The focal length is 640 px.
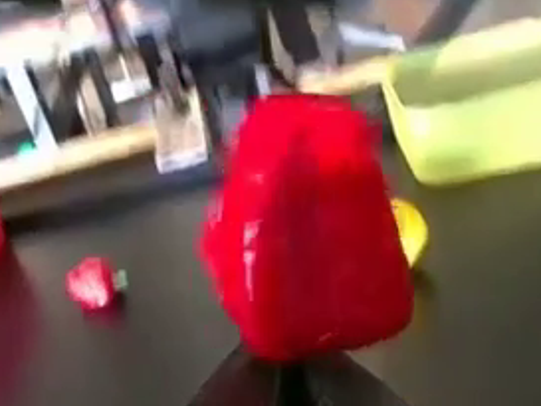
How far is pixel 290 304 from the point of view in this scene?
87mm

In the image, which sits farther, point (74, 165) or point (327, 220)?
point (74, 165)

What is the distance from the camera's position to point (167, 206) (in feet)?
1.885

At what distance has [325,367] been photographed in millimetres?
87

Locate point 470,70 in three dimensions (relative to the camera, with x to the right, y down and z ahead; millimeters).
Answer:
(173, -115, 582)

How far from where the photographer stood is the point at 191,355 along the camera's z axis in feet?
1.294

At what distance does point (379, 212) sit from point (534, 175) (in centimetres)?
43.5

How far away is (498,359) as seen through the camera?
34.2cm

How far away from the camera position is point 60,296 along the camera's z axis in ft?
1.594

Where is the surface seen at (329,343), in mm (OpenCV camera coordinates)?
(8, 19, 88)

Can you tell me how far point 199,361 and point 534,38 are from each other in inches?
15.98

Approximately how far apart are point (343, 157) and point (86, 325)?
1.287 ft

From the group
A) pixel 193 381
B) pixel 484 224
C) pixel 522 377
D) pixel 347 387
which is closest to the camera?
pixel 347 387

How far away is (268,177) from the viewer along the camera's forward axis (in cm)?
8.8

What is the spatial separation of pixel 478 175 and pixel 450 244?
0.291 feet

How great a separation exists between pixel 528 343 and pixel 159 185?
0.365 meters

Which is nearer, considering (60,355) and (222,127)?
(60,355)

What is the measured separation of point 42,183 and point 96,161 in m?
0.059

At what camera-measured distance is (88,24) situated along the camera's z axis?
1.529 metres

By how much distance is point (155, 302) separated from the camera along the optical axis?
452mm

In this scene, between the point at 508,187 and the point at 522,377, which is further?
the point at 508,187

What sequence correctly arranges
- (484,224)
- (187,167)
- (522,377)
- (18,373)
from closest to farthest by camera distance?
1. (522,377)
2. (18,373)
3. (484,224)
4. (187,167)

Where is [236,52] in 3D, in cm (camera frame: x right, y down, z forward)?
(-3.0, -12.8, 55.9)
